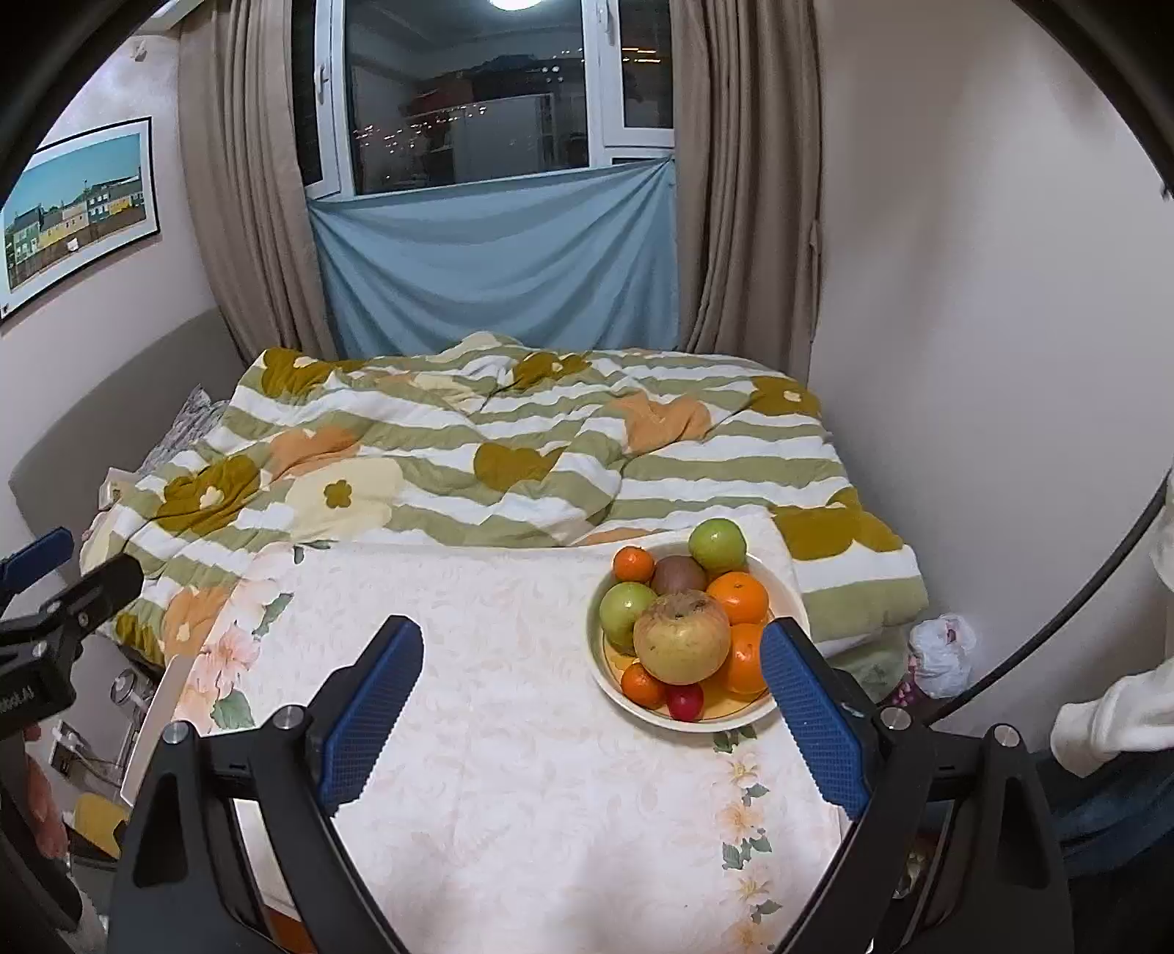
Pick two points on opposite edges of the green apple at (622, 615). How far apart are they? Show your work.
True size ≈ 5.6 cm
Edges: (611, 644), (635, 582)
Size in pixels = sqrt((635 - 611)^2 + (644 - 582)^2) = 66 px
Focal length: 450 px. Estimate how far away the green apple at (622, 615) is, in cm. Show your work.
Distance = focal length * true size / size in pixels = 450 * 5.6 / 66 = 38.2 cm
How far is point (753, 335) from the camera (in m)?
1.397
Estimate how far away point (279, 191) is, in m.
0.935
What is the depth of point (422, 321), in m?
1.516
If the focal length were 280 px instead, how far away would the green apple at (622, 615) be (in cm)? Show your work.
Distance = focal length * true size / size in pixels = 280 * 5.6 / 66 = 23.8 cm
